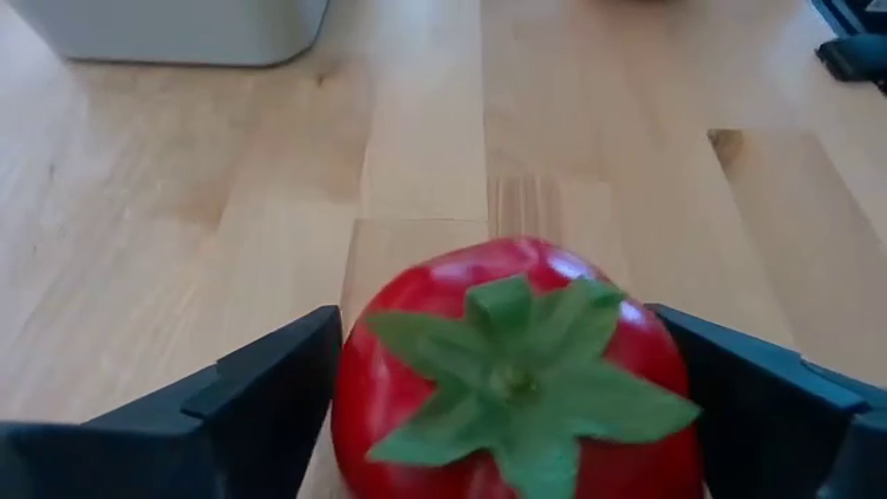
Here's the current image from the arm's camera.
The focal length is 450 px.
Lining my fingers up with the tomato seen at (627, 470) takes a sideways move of 0.7 in to the right.
